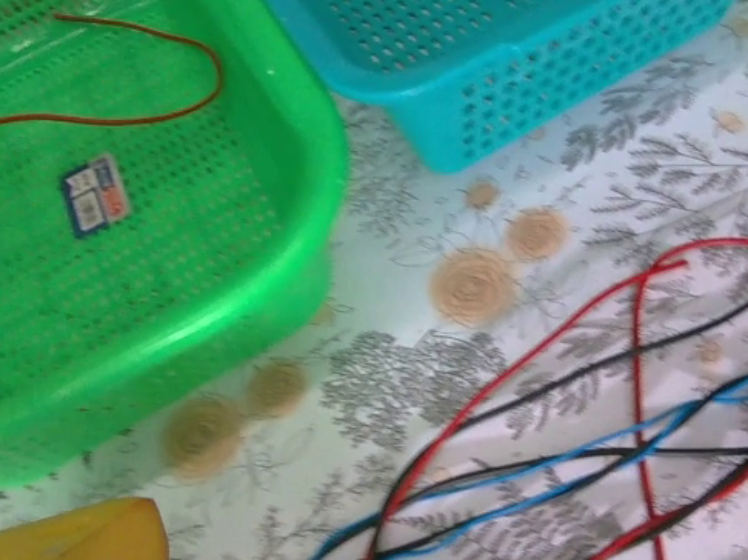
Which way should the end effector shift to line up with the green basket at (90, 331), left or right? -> Left, as far as I can tell.
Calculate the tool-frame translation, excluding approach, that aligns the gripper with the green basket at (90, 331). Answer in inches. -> It's 7.5 inches to the left and 3.1 inches down.
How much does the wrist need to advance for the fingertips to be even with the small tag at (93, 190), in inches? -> Something like 10.8 inches.
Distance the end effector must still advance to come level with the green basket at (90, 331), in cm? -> 20.3 centimetres forward.
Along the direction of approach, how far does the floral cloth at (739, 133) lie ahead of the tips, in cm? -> Something like 24.6 centimetres.
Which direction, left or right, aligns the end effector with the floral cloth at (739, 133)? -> Right for the floral cloth at (739, 133).
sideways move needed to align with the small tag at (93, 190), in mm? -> About 213 millimetres to the left, I think.
